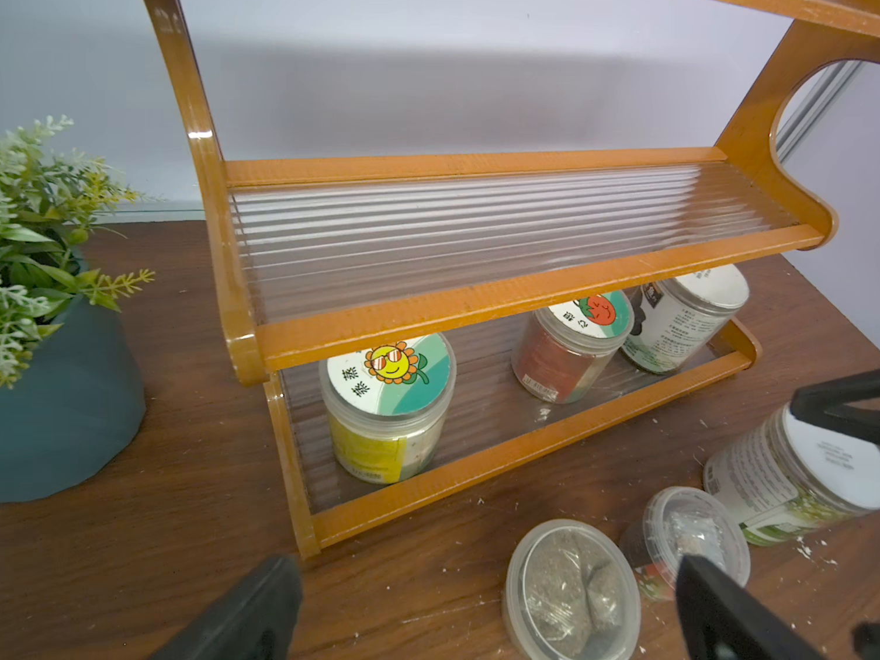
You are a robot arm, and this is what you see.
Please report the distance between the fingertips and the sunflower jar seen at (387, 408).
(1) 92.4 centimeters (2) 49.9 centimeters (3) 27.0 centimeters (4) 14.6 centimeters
4
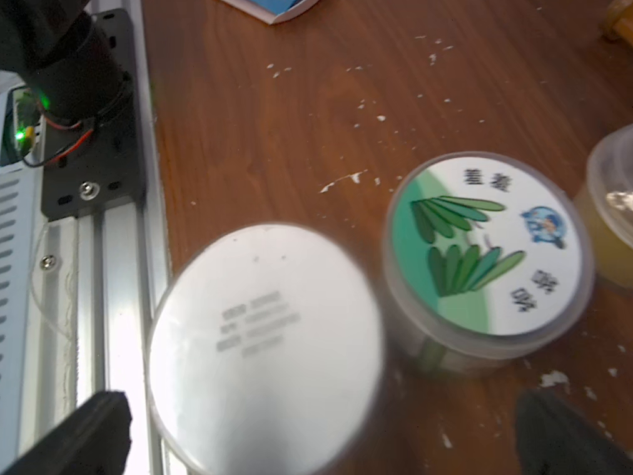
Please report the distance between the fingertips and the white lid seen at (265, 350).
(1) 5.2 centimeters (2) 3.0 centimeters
1
